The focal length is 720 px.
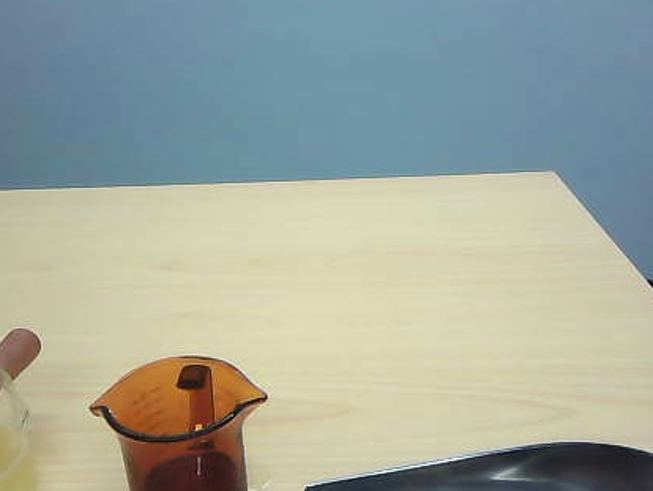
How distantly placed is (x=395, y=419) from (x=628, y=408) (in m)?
0.121

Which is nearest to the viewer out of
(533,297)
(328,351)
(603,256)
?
(328,351)

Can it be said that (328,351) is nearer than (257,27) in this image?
Yes

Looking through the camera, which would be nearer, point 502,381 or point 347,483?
point 347,483

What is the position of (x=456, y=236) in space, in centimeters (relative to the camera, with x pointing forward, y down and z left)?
(58.4, -0.7, -10.5)

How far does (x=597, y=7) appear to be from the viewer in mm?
1711

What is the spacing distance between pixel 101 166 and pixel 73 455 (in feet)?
5.007

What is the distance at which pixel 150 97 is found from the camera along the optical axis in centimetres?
171.9

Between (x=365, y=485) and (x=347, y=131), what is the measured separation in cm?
154.4

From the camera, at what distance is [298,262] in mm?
547

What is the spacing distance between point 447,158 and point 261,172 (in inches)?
18.52

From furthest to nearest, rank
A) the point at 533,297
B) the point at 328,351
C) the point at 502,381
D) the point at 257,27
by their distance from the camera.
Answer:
the point at 257,27 > the point at 533,297 > the point at 328,351 > the point at 502,381

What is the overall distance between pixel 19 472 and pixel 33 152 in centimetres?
159.6

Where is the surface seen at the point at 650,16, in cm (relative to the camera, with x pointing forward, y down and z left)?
(172.7, -52.7, -74.9)

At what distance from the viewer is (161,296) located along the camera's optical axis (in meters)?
0.504

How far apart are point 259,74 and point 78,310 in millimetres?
1303

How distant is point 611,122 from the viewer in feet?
5.984

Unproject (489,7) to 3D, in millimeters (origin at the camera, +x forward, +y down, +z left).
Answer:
(1693, -541, -372)

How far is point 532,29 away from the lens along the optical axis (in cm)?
172.1

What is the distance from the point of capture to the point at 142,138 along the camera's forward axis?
175.9 centimetres

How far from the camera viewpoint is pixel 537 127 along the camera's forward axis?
1818 mm

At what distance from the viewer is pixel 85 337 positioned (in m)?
0.456

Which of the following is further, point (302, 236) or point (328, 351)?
point (302, 236)
